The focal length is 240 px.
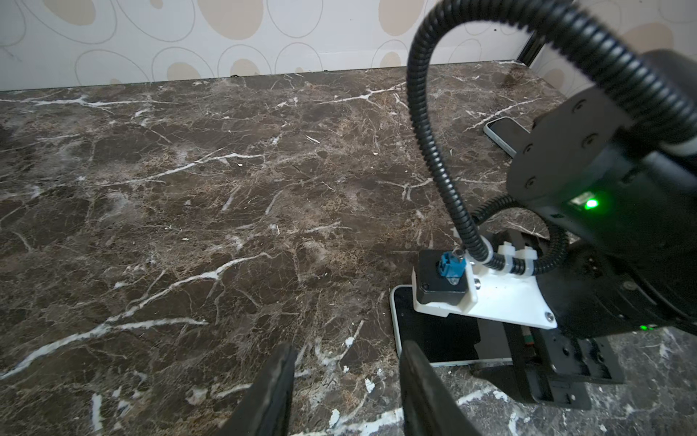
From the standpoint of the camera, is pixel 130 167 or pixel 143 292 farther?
pixel 130 167

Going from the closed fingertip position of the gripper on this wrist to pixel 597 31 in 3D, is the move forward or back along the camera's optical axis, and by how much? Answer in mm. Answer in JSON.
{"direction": "back", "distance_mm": 28}

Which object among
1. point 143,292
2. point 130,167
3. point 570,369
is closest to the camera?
point 570,369

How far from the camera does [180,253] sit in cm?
27.3

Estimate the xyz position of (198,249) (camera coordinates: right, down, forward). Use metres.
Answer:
(-0.167, 0.034, 0.277)

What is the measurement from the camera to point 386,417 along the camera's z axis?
216 mm

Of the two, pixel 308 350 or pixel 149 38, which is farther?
pixel 149 38

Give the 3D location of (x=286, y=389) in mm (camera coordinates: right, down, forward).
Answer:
(-20, 55, 84)

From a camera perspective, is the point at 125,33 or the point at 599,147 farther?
the point at 125,33

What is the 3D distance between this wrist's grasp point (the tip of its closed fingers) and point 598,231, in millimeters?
128

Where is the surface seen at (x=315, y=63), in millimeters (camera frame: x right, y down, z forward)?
(-65, -315, 536)

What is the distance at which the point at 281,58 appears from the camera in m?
0.51

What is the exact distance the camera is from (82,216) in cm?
28.2

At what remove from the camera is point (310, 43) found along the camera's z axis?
0.50 meters

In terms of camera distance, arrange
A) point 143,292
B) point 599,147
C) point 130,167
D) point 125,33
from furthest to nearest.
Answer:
point 125,33 > point 130,167 > point 143,292 > point 599,147

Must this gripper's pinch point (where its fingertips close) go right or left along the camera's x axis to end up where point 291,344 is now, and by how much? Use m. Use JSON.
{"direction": "left", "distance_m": 0.052}

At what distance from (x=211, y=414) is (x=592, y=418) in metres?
0.35

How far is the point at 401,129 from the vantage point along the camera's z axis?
0.44 m

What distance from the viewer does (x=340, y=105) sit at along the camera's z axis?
1.491 feet

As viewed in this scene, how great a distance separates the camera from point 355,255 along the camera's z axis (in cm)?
29.6

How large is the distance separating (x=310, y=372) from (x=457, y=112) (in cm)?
49.4

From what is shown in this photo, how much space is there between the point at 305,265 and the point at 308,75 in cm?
38.7

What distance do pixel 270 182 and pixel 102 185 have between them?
0.20m

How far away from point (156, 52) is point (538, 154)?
58.2cm

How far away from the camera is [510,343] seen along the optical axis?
0.18 metres

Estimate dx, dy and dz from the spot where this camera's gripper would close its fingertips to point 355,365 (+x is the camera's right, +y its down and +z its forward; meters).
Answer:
(0.010, 0.082, 0.140)

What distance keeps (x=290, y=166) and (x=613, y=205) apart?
1.083 ft
